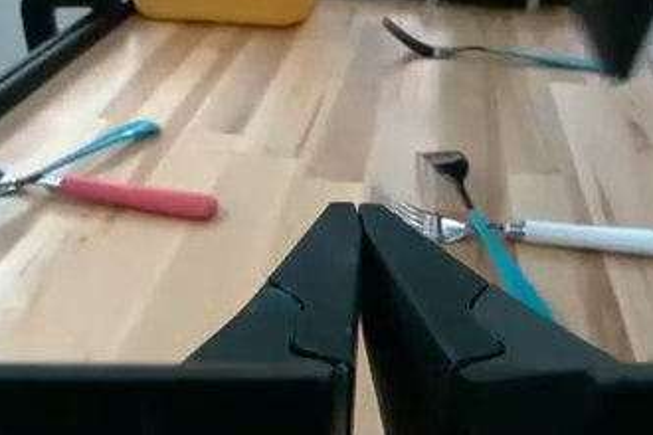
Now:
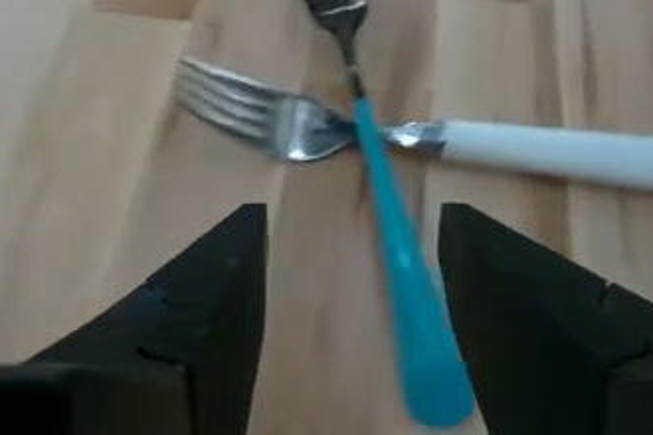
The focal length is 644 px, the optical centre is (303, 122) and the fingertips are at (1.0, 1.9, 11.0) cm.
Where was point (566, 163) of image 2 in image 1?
[599, 242]
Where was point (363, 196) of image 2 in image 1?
[481, 258]
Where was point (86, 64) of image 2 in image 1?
[305, 200]
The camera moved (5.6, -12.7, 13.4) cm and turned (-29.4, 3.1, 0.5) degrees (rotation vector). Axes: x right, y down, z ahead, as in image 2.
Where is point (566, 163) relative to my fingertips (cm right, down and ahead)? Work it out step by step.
Match in image 1: (599, 242)
Lens distortion: small
With the camera's turn undone = (599, 242) rotated by (29.4, -3.1, -0.5) degrees = (567, -99)
Shift in y = -99 - 163 = -262 px
Pixels from centre = -99 - 122 = -221 px
Depth = (focal length · move down - pixels from centre · move ahead) / shift = (644 · (-12.7) - (-221) · 13.4) / (-262) = (-8178.8 - (-2961.4)) / (-262) = -5217.4 / (-262) = 19.9 cm
Right of the camera = (x - centre x) · depth / focal length = (566 - 303) · 19.9 / 644 = 8.1 cm
Down from the camera = (y - centre y) · depth / focal length = (163 - 122) · 19.9 / 644 = 1.3 cm
Offset = (right, down, depth) - fingertips = (8.1, 1.3, 19.9) - (1.0, 1.9, 11.0) = (7.1, -0.6, 8.9) cm
Is that point where the fingertips would close? no
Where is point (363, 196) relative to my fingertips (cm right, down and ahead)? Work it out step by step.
Match in image 1: (481, 258)
Lens distortion: small
With the camera's turn undone = (481, 258) rotated by (29.4, -3.1, -0.5) degrees = (447, -82)
Shift in y = -82 - 196 = -278 px
Pixels from centre = -82 - 122 = -204 px
Depth = (focal length · move down - pixels from centre · move ahead) / shift = (644 · (-12.7) - (-204) · 13.4) / (-278) = (-8178.8 - (-2733.6)) / (-278) = -5445.2 / (-278) = 19.6 cm
Right of the camera = (x - centre x) · depth / focal length = (363 - 303) · 19.6 / 644 = 1.8 cm
Down from the camera = (y - centre y) · depth / focal length = (196 - 122) · 19.6 / 644 = 2.3 cm
Offset = (right, down, depth) - fingertips = (1.8, 2.3, 19.6) - (1.0, 1.9, 11.0) = (0.8, 0.4, 8.6) cm
Is that point where the fingertips would close? no
